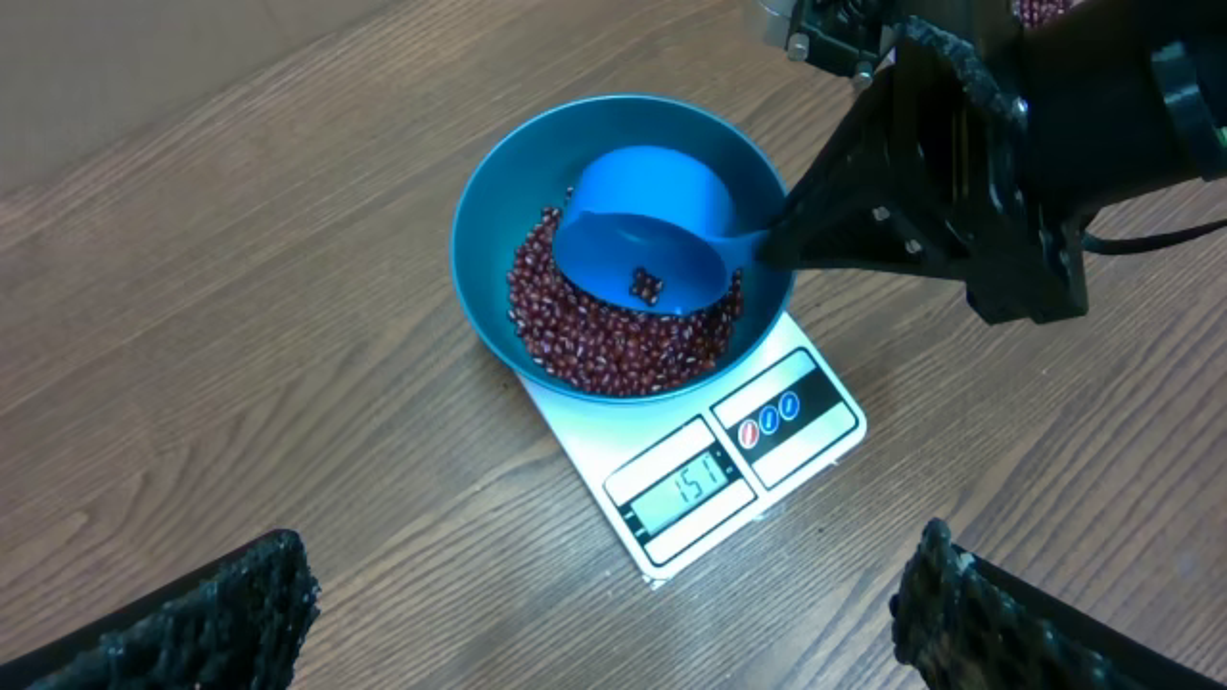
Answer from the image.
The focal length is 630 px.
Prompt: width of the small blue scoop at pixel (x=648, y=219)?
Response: About 3.1 inches.

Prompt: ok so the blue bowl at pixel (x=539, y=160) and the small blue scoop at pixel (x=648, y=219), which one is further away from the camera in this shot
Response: My answer is the blue bowl.

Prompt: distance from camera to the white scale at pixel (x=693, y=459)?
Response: 13.5 inches.

